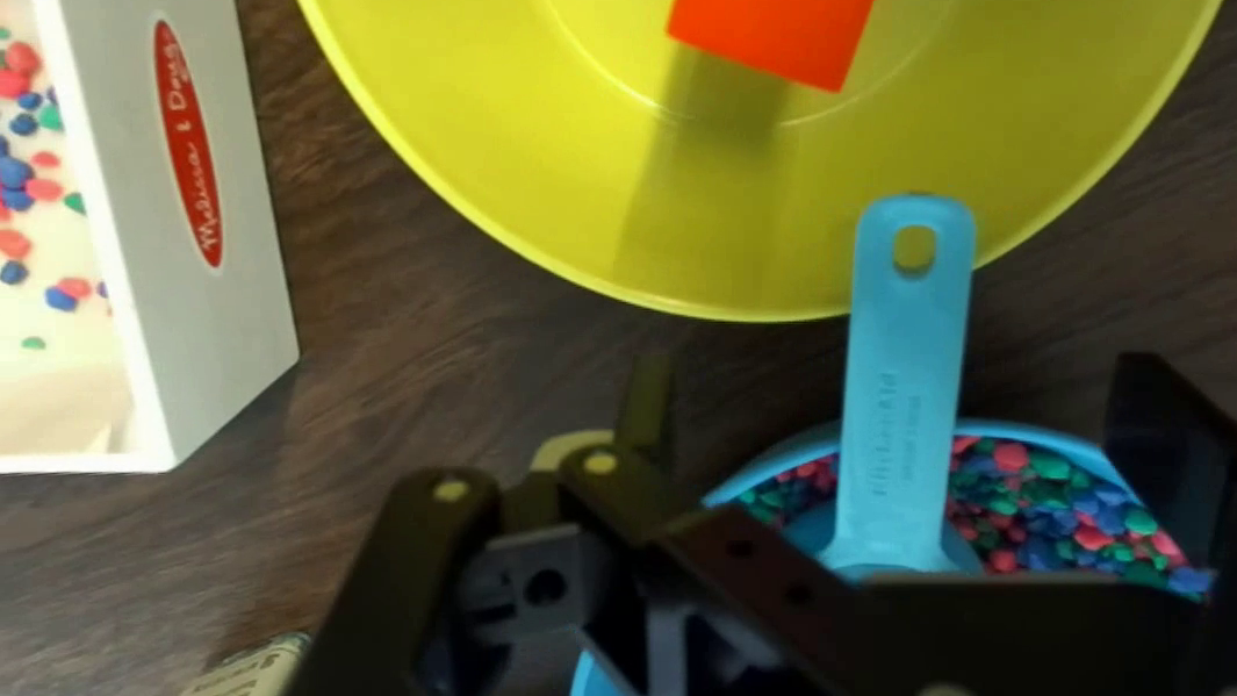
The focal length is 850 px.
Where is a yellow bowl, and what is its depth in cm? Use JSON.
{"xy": [468, 121], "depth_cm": 17.5}
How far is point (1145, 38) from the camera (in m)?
0.167
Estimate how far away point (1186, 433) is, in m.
0.130
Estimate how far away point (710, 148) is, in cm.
21.5
